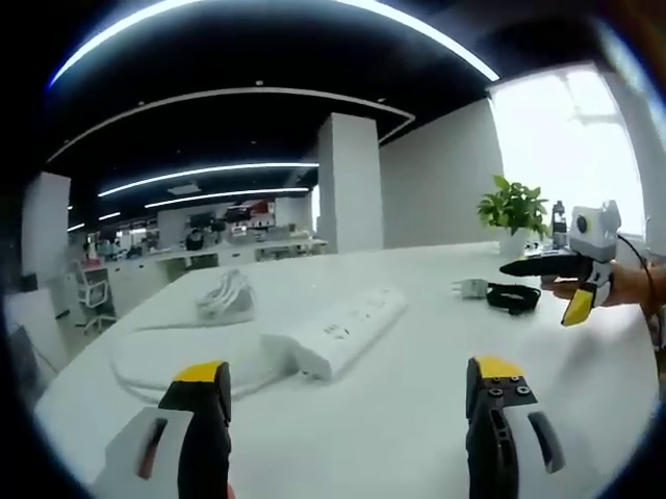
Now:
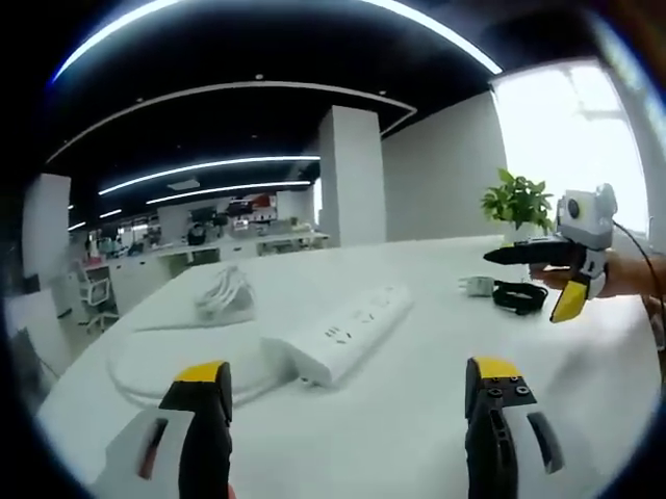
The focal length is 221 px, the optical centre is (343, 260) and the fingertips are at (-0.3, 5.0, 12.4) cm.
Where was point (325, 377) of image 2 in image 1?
[325, 371]
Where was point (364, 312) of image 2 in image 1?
[361, 312]
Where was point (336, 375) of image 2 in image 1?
[336, 370]
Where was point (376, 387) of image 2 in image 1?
[374, 380]
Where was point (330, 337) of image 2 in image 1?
[328, 333]
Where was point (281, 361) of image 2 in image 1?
[282, 356]
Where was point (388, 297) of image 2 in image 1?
[384, 299]
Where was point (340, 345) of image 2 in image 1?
[339, 341]
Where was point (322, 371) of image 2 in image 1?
[322, 365]
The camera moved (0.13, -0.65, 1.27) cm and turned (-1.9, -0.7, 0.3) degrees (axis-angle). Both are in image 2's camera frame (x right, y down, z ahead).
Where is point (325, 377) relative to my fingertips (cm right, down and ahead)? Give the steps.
Same point in image 1: (325, 371)
Lens distortion: too large to triangulate
Depth by eye ≈ 15.9 cm
Right of the camera ≈ -1.4 cm
Down from the camera ≈ 9.4 cm
Offset = (right, down, depth) - fingertips = (-1.4, 9.4, 15.9) - (-0.3, 5.0, 12.4) = (-1.1, 4.4, 3.5) cm
If I closed now, would that point be between the fingertips? no
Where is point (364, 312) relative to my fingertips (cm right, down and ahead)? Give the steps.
Same point in image 1: (361, 312)
Lens distortion: small
Corrected for the turn = (361, 312) rotated by (1.9, 0.7, -0.3) degrees = (364, 304)
Shift in y = 304 - 312 = -8 px, too small to triangulate
Depth by eye ≈ 24.2 cm
Right of the camera = (x - centre x) · depth / focal length = (364 - 343) · 24.2 / 221 = 2.3 cm
Down from the camera = (y - centre y) · depth / focal length = (312 - 260) · 24.2 / 221 = 5.7 cm
Offset = (right, down, depth) - fingertips = (2.3, 5.7, 24.2) - (-0.3, 5.0, 12.4) = (2.6, 0.7, 11.8) cm
If I closed now, would that point be between the fingertips? no
